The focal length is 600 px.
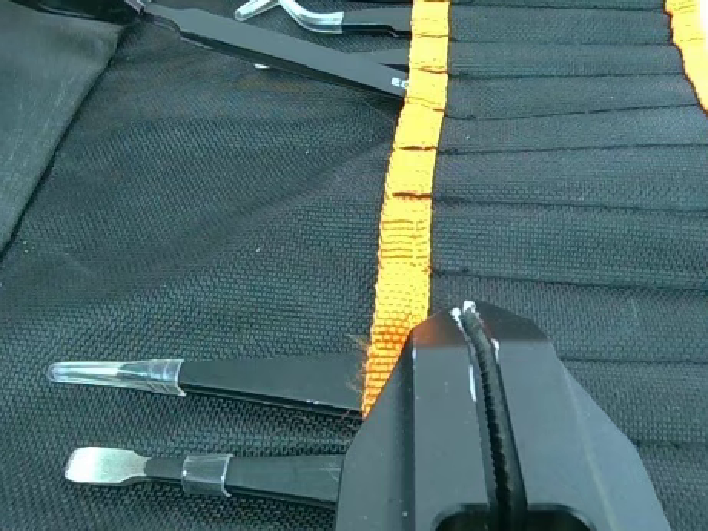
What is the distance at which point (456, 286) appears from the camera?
113mm

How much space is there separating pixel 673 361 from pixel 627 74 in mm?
77

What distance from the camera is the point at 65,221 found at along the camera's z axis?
0.476 ft

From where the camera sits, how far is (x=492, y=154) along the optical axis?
0.131 meters

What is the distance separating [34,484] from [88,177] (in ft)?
0.251

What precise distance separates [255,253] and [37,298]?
0.047 m

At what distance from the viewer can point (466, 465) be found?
0.192 ft

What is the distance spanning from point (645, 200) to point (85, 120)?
140 millimetres

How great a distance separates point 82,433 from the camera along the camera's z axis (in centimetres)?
11.0

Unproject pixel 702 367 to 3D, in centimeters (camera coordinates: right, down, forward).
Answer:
(6.2, 1.8, 10.1)

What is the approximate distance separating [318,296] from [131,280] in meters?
0.041

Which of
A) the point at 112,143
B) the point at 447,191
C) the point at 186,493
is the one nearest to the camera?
the point at 186,493

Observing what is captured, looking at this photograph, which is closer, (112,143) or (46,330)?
(46,330)

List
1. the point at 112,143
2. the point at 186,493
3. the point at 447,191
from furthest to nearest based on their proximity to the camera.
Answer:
the point at 112,143 → the point at 447,191 → the point at 186,493

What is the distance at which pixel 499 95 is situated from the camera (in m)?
0.145

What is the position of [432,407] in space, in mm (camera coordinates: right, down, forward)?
(9, 16, 65)

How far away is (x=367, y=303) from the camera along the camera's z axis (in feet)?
0.375

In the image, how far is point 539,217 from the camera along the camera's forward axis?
0.117 metres

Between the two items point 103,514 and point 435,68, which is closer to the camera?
point 103,514

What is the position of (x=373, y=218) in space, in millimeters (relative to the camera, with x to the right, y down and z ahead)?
(4, -10, 125)

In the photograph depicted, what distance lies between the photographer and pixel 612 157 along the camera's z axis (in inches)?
4.84

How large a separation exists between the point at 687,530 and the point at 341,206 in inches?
3.41
